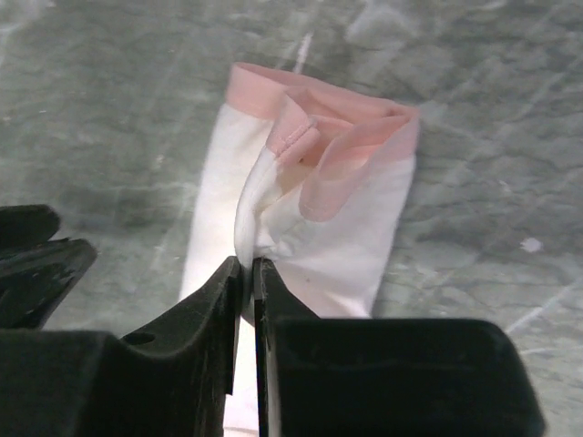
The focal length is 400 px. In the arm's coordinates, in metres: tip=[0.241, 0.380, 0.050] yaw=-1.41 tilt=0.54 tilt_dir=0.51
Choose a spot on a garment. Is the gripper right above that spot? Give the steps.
Garment: at (307, 177)
Spot straight below the gripper: (257, 251)
Gap right in the picture ≈ 0.019 m
Gap up in the picture ≈ 0.028 m
Picture right, in the arm's axes = (cos(yaw), sin(yaw)) = (cos(-1.41), sin(-1.41)) = (0.160, -0.987)
Picture up, in the arm's axes = (-sin(yaw), cos(yaw)) = (0.987, 0.160)
Move = gap right · picture right + gap up · picture up = 0.019 · (0.160, -0.987) + 0.028 · (0.987, 0.160) = (0.031, -0.014) m
New position = tip + move = (0.241, 0.380) + (0.031, -0.014) = (0.272, 0.366) m
Distance to move = √(0.031² + (-0.014)²) = 0.034 m
Lined up (within 0.02 m)? 0.034 ≥ 0.02, so no
